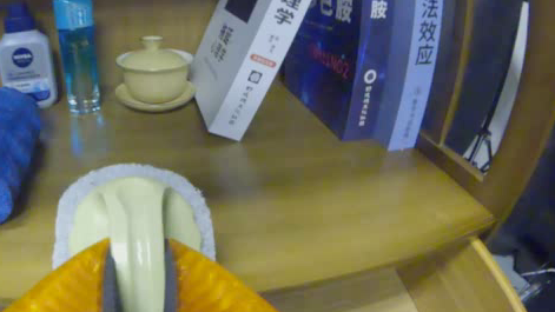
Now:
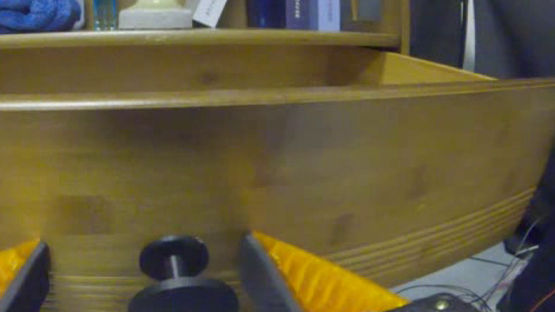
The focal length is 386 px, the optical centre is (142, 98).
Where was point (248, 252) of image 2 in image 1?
out of view
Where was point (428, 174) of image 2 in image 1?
out of view
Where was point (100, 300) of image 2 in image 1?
out of view
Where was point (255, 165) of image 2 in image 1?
out of view
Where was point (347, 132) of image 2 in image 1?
out of view
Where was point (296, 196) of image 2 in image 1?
out of view
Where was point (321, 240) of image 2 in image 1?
out of view
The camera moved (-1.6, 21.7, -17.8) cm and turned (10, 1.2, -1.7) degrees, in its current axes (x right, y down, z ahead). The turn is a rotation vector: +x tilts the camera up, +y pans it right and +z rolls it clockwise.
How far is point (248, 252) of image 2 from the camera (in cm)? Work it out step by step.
Same point in image 1: out of view, so can't triangulate
Depth ≈ 13.3 cm
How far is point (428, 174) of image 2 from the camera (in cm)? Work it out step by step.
Same point in image 1: out of view, so can't triangulate
Depth ≈ 14.7 cm
